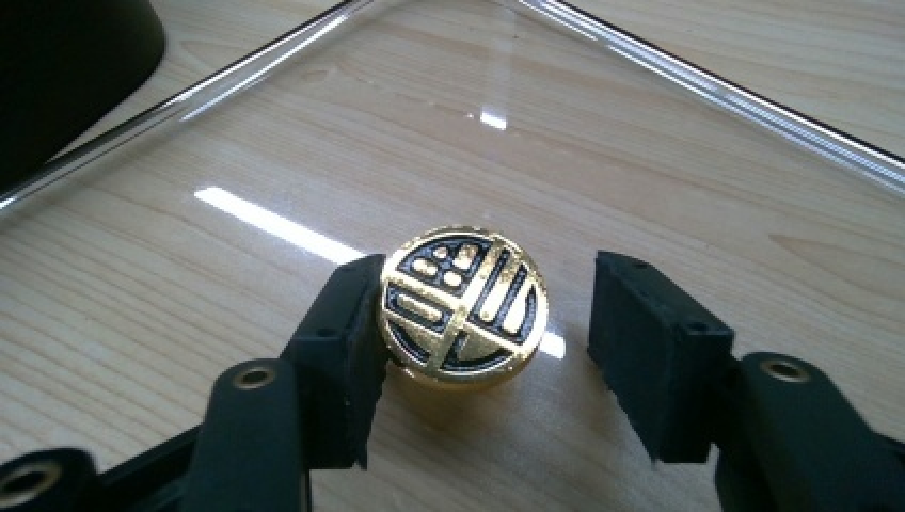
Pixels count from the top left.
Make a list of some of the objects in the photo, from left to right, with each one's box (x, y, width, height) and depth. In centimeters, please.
black plastic object: [0, 0, 164, 192]; 14.5 cm
clear plastic tray: [0, 0, 905, 510]; 13.2 cm
black plastic object: [179, 361, 130, 151]; 5.9 cm
gold round knob: [378, 226, 171, 162]; 9.6 cm
black plastic object: [589, 252, 145, 211]; 8.2 cm

